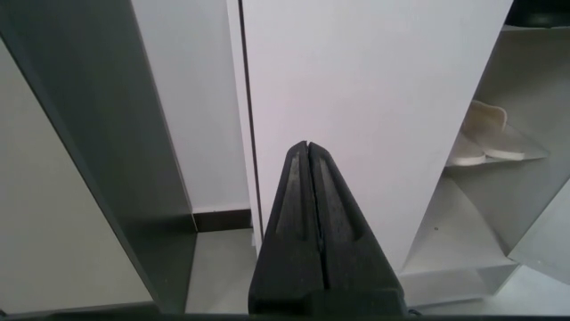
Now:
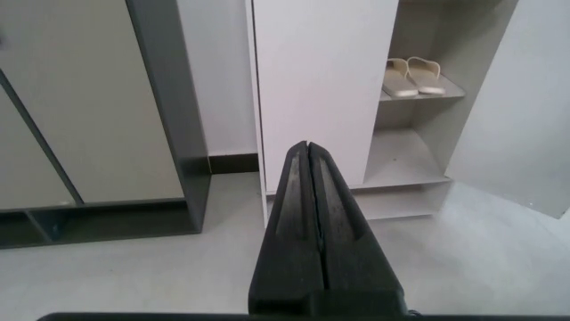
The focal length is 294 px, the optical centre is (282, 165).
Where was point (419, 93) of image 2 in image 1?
[486, 158]
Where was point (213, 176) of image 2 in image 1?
[199, 235]
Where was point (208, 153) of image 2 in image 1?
[192, 210]
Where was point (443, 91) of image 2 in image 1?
[521, 156]
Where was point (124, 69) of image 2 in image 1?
[29, 156]
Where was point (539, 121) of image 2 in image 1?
out of view
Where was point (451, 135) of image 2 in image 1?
[525, 210]
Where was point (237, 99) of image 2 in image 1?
[228, 147]
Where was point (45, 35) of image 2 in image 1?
out of view
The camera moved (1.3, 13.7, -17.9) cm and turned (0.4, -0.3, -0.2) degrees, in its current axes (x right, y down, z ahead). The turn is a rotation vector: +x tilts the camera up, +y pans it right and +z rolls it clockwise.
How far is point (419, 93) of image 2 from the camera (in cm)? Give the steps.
In image 1: (486, 158)
Lens distortion: small
Without the rotation = (486, 158) rotated by (-0.4, 0.3, 0.2) degrees = (488, 161)
Disparity in x = 488 - 419 = 69 px
Pixels from centre = 488 - 282 = 206 px
Depth = (focal length * move right - pixels from centre * move ahead) / disparity = (294 * 1.3 - 206 * (-17.9)) / 69 = (382.2 - (-3687.4)) / 69 = 4069.6 / 69 = 59.0 cm
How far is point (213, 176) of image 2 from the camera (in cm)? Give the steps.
In image 1: (199, 235)
Lens distortion: small
Without the rotation = (199, 235) rotated by (-0.4, 0.3, 0.2) degrees = (200, 237)
Disparity in y = 237 - 176 = 61 px
Pixels from centre = 237 - 165 = 72 px
Depth = (focal length * move down - pixels from centre * move ahead) / disparity = (294 * 13.7 - 72 * (-17.9)) / 61 = (4027.8 - (-1288.8)) / 61 = 5316.6 / 61 = 87.2 cm
